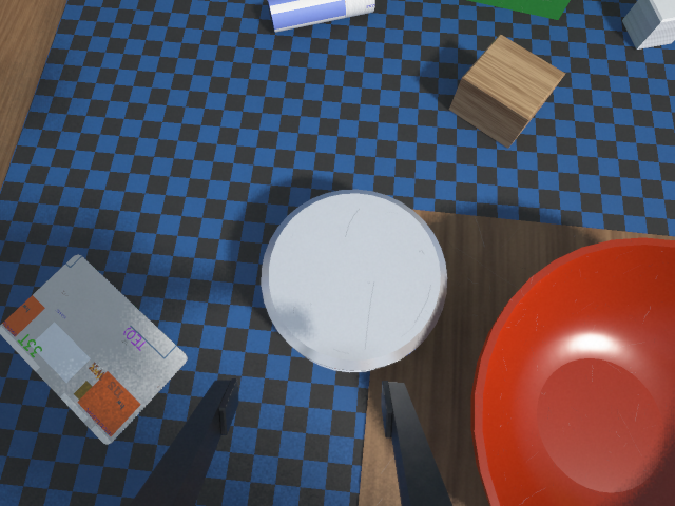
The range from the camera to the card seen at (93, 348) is 21.7 cm.
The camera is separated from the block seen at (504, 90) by 22.8 cm.
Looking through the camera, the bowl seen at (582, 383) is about 20.8 cm away.
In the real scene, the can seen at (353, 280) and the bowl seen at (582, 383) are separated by 12.4 cm, point to point.
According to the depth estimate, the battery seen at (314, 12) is 26.3 cm from the camera.
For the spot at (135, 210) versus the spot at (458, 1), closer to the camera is the spot at (135, 210).
